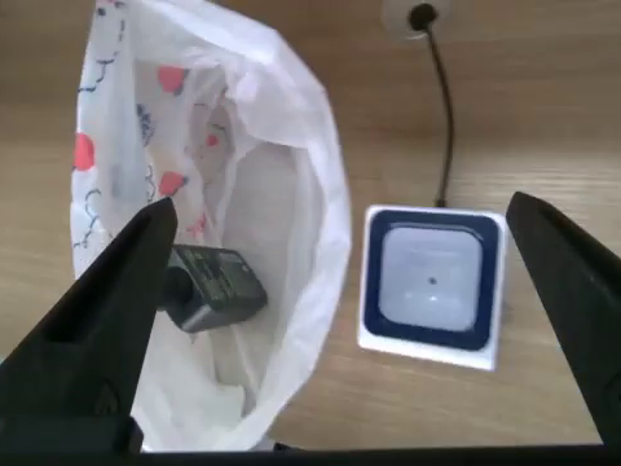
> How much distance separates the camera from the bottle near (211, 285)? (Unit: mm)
333
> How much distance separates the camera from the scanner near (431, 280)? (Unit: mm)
278
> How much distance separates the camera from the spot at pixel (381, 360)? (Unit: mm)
347
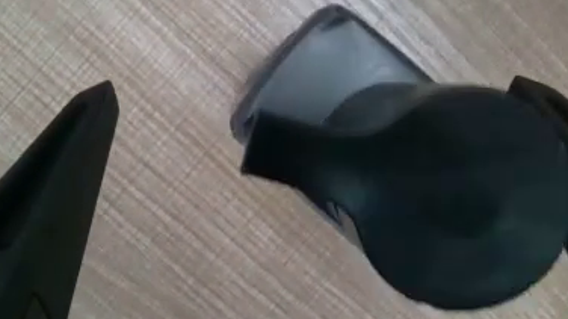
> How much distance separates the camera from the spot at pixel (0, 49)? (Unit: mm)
175
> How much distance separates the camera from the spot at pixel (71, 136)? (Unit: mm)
99
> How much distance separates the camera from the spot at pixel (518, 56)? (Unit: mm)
201
